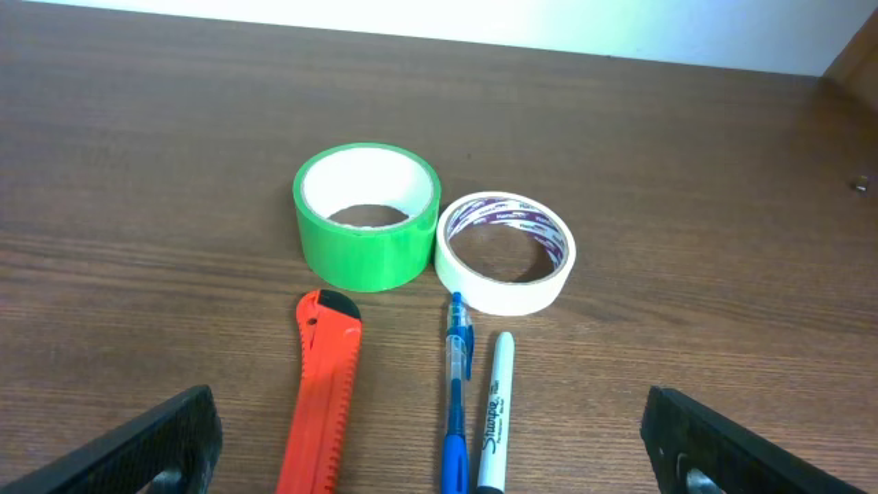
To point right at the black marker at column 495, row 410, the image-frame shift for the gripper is down.
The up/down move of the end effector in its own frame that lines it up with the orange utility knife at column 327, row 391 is 9 centimeters down.
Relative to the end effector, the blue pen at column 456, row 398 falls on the right.
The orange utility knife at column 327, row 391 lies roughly 14 centimeters from the fingertips.
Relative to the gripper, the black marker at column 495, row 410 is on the right.
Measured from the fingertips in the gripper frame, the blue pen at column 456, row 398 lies 1 centimeter right, 10 centimeters down and 11 centimeters forward.
